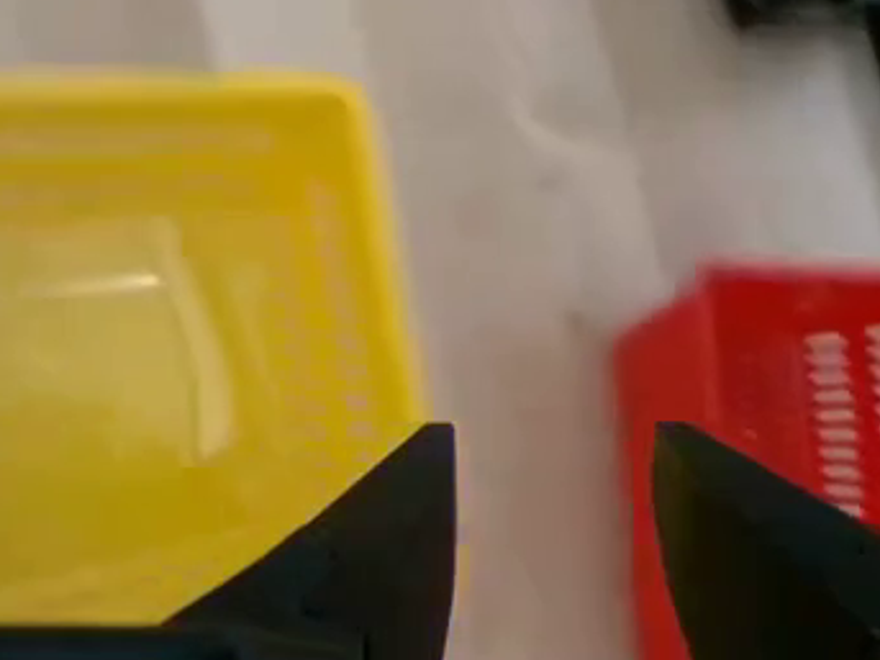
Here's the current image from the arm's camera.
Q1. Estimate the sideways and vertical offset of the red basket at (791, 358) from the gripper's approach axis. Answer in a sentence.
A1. To line the gripper up with the red basket at (791, 358) in its own frame, it should move 10.7 cm right and 6.6 cm down.

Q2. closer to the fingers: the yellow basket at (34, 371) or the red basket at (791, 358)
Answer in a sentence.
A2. The yellow basket — that one's closer.

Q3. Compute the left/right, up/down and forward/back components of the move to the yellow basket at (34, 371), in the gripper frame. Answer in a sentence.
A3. The gripper should go 11.3 cm left, 2.5 cm down and 8.2 cm forward.

